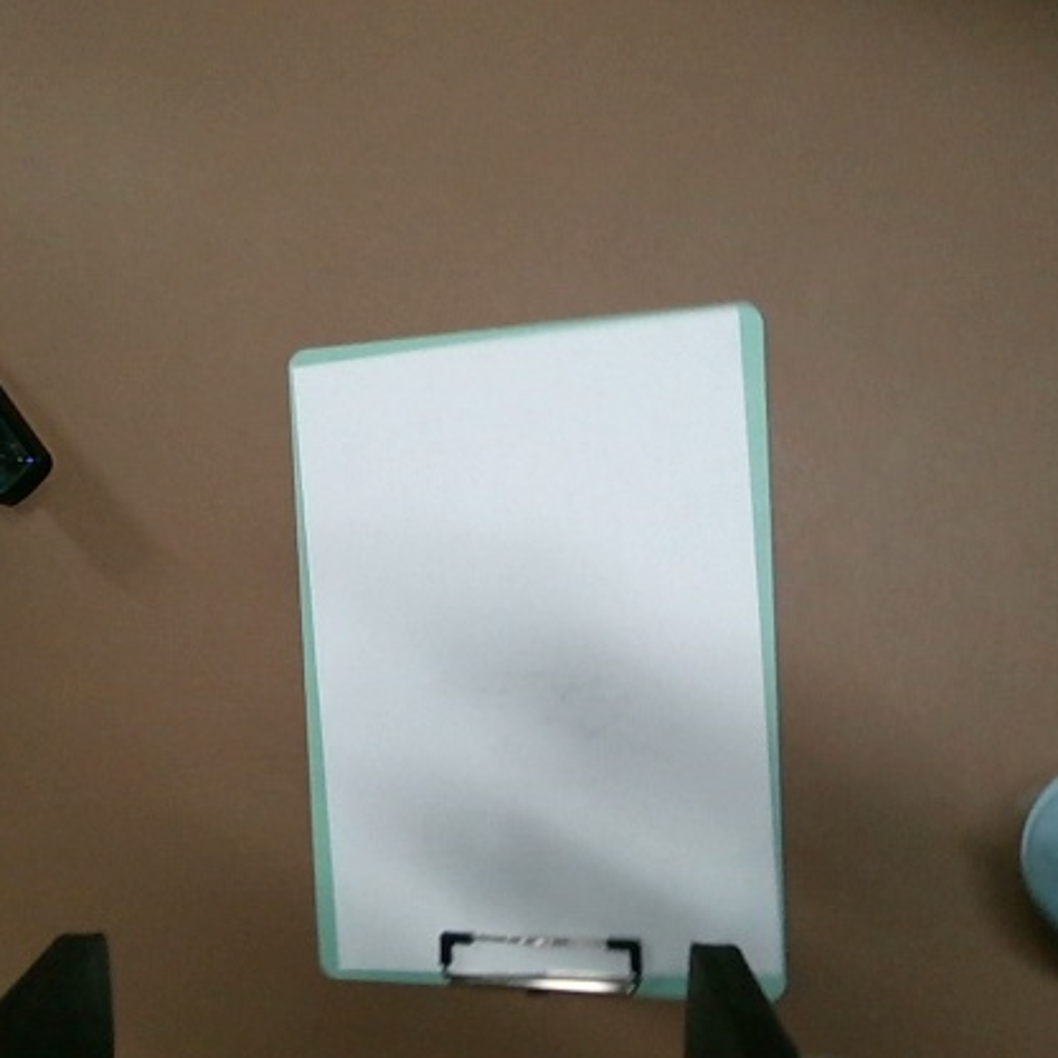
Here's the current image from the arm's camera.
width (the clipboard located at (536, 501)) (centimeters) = 22.1
